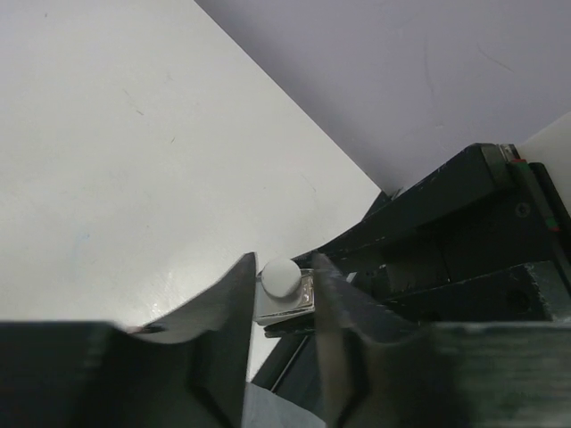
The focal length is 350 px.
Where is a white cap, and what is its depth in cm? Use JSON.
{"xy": [280, 274], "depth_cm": 15.2}
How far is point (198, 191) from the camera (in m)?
0.566
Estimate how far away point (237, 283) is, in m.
0.106
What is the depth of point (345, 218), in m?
0.686
